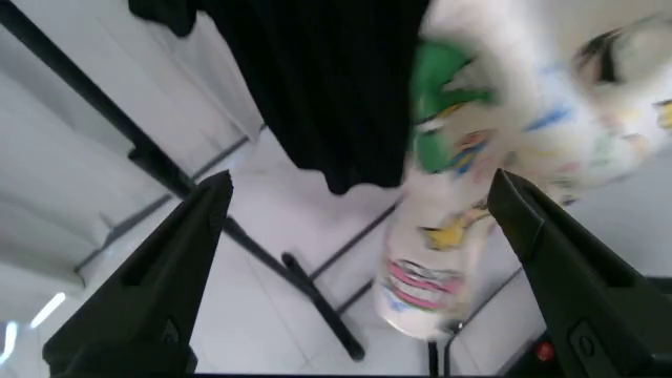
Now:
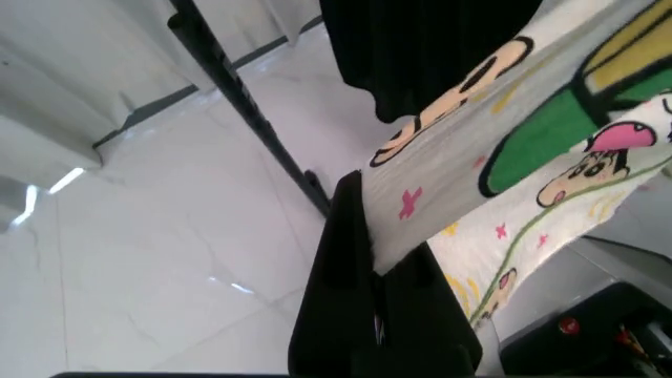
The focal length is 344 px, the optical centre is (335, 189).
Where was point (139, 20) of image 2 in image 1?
[112, 148]
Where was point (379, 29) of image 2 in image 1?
[310, 124]
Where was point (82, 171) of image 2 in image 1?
[64, 298]
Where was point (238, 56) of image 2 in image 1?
[205, 161]
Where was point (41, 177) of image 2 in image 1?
[22, 312]
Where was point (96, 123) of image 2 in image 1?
[76, 247]
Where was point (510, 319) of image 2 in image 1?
[491, 352]
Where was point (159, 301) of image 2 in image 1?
out of view
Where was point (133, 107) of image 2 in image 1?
[112, 224]
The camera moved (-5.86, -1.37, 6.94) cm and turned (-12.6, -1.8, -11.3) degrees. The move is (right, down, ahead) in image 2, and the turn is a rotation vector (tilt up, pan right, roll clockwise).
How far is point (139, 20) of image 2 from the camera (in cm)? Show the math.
In image 1: (112, 148)
Lens distortion: small
Without the rotation = (112, 148) rotated by (12.6, 1.8, 11.3) degrees = (133, 25)
Parallax in x = 133 − 139 = -6 px, too small to triangulate
Depth ≈ 106.7 cm
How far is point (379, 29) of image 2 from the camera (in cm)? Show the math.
In image 1: (310, 124)
Lens distortion: small
Without the rotation = (310, 124) rotated by (12.6, 1.8, 11.3) degrees = (341, 39)
Parallax in x = 341 − 379 = -38 px
Pixels from centre = 341 − 335 = 6 px
Depth = (focal length × move right − pixels from centre × move ahead) ÷ parallax = (344 × (-5.86) − 6 × 6.94) ÷ (-38) = (-2015.84 − 41.64) ÷ (-38) = -2057.48 ÷ (-38) = 54.1 cm
